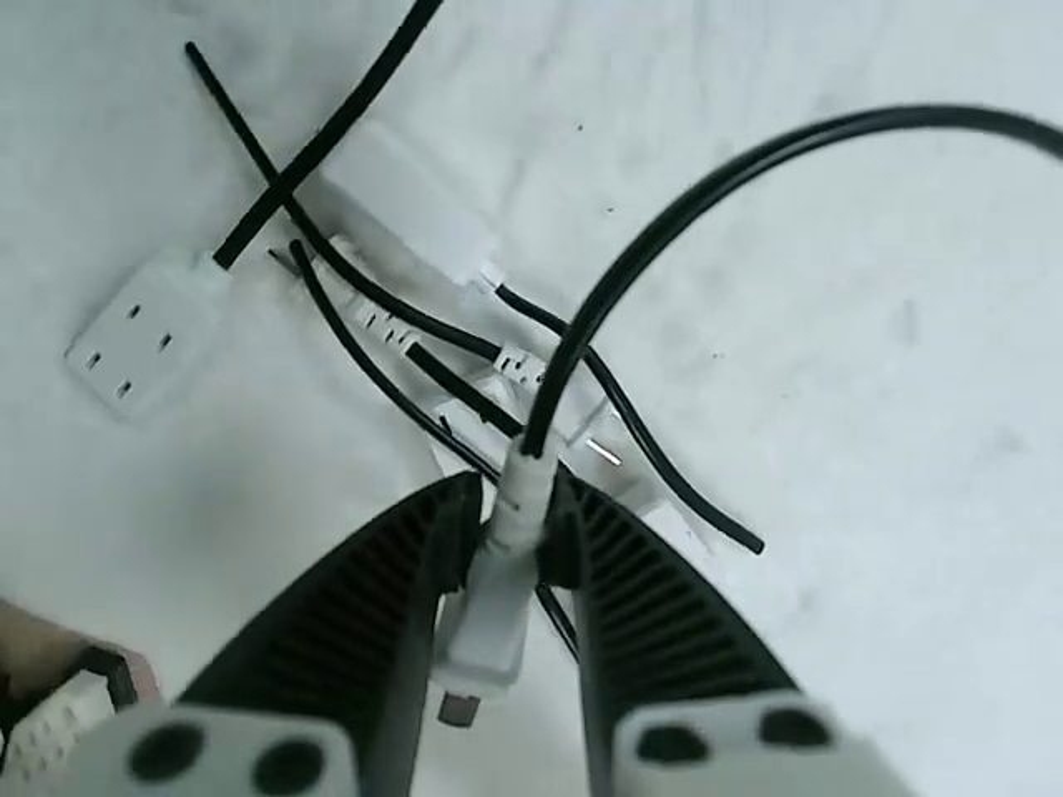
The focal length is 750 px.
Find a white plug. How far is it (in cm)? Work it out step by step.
Pixel: (156, 327)
Edges: (118, 293), (193, 363)
Size in the image = √((193 - 118)² + (363 - 293)²) = 103 px
Real size ≈ 3.1 cm
Distance = focal length · real size / size in the image = 750 · 3.1 / 103 = 22.6 cm
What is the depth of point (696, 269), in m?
0.226
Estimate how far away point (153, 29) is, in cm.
21.4
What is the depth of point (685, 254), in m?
0.225
